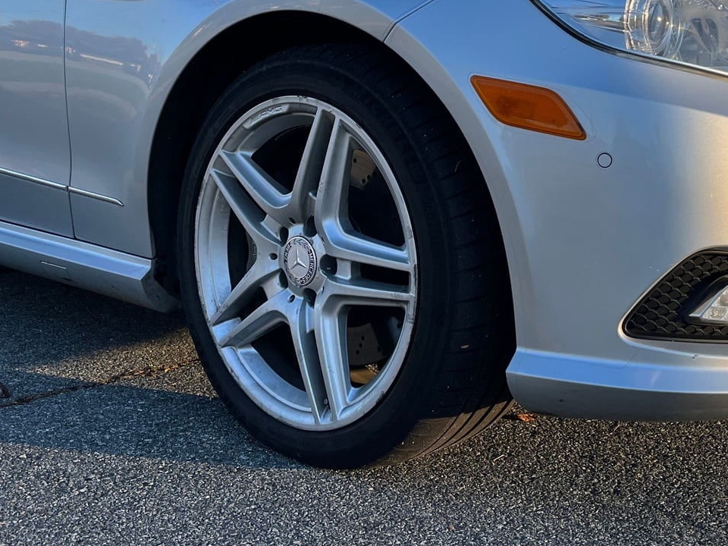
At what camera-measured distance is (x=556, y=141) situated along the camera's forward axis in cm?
196

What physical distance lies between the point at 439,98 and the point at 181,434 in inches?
37.4

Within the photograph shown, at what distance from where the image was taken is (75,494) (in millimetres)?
2286

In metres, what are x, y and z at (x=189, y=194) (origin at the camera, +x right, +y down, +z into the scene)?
(-0.36, -0.16, 2.56)

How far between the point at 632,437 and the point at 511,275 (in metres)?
0.70

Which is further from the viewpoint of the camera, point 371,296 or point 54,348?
point 54,348

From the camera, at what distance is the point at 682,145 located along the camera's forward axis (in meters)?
1.90

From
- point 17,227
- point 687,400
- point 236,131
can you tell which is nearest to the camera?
point 687,400

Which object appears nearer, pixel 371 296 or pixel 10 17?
pixel 371 296

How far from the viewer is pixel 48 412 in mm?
2738

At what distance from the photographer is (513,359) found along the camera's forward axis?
209 centimetres

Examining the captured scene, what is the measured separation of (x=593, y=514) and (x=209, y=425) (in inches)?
33.7

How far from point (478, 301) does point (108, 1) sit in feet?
3.62

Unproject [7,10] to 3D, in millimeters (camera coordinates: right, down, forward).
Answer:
(-827, -607, 2838)

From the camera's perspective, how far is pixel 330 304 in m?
2.37

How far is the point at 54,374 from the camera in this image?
3.02 m

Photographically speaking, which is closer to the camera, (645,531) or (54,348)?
(645,531)

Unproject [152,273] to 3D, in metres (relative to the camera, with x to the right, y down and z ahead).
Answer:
(-0.46, 0.00, 2.68)

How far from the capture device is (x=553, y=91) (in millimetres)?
1958

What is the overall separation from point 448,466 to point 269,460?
349 mm

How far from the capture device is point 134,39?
2562 mm

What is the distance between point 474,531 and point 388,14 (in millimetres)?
901

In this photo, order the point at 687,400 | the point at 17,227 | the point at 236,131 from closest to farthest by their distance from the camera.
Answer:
the point at 687,400 < the point at 236,131 < the point at 17,227
